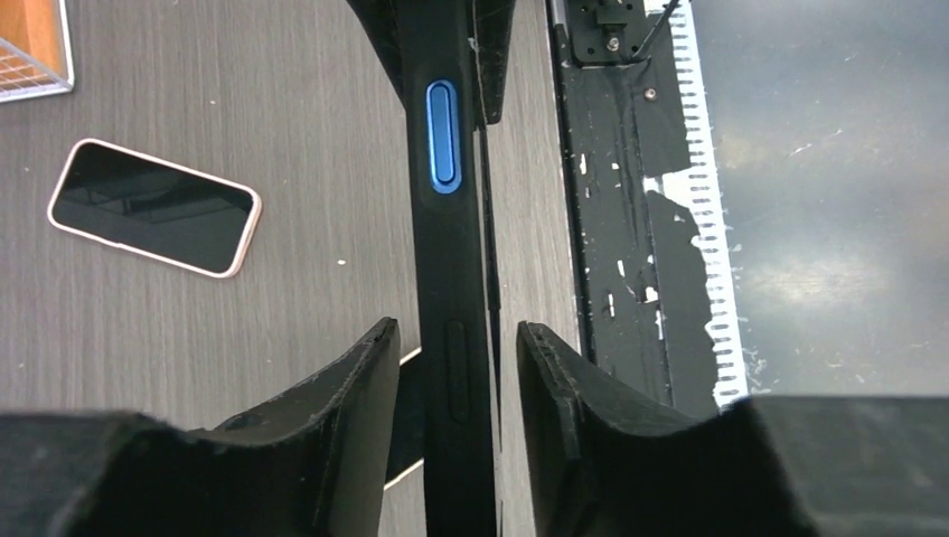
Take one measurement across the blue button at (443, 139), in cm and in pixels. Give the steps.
Physical span ≈ 1.9 cm
Endpoints: (440, 79), (446, 193)
Span in the image = √((446 − 440)² + (193 − 79)²) = 114 px
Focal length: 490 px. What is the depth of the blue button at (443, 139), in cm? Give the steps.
Distance from the camera = focal length × physical span / span in the image = 490 × 1.9 / 114 = 8.2 cm
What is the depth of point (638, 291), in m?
0.411
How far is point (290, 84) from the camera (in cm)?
40.8
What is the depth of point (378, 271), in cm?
39.7
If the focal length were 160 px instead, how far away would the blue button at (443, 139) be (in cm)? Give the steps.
Distance from the camera = focal length × physical span / span in the image = 160 × 1.9 / 114 = 2.7 cm
